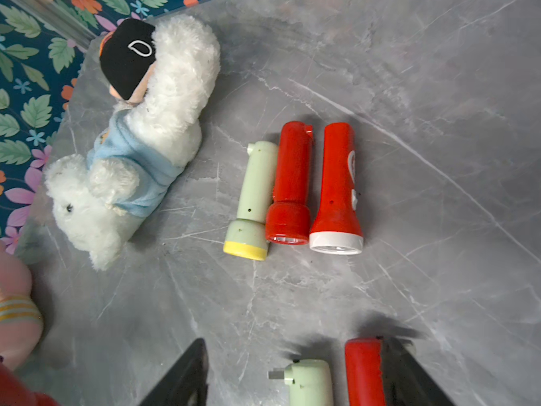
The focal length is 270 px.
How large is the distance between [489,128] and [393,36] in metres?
0.142

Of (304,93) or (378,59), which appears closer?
(378,59)

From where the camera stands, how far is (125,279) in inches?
15.64

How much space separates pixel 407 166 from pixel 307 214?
10.5 centimetres

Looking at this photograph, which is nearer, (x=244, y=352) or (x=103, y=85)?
(x=244, y=352)

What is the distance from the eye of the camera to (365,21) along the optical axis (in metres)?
0.314

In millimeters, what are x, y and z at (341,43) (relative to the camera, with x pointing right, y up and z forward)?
(88, 183, 323)

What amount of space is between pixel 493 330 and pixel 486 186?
0.349 feet

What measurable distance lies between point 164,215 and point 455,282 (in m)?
0.355

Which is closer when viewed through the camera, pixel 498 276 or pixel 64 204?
pixel 498 276

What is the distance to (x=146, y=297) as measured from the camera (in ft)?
1.211

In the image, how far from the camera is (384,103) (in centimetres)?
27.6

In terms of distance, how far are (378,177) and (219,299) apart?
21.6 cm

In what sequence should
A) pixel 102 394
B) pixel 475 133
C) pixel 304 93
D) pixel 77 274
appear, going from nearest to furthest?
pixel 475 133
pixel 304 93
pixel 102 394
pixel 77 274

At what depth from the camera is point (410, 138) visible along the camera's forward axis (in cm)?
25.4

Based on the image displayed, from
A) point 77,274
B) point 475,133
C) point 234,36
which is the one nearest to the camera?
point 475,133

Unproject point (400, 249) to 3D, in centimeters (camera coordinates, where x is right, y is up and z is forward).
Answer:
(11.8, -3.9, 23.5)

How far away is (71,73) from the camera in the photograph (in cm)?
69.1

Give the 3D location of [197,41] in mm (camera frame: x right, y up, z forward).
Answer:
(-71, 149, 269)

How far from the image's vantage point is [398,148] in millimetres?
257

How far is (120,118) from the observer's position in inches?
13.10

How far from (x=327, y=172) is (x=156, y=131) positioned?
0.655 ft

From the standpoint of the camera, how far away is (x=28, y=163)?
62.6 centimetres
